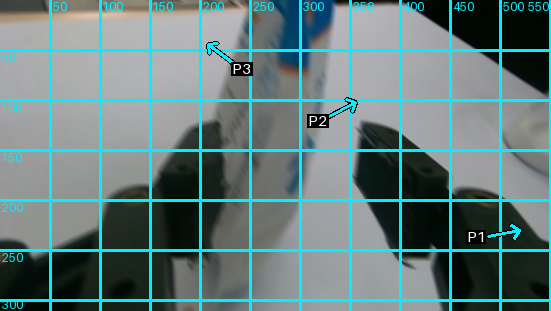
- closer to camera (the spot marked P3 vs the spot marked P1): the spot marked P1
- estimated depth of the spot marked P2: 34.5 centimeters
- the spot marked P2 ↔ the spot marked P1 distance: 29.5 centimeters
